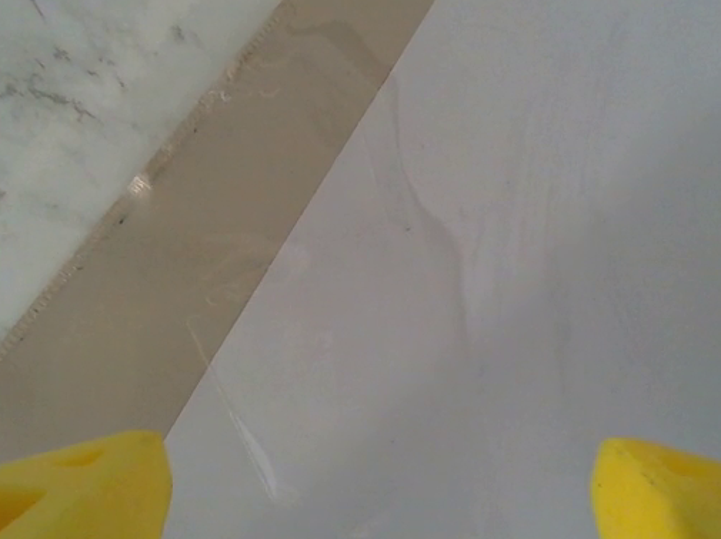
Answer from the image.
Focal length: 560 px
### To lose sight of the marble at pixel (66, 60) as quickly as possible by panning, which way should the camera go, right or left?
Right

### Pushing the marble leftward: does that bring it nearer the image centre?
No

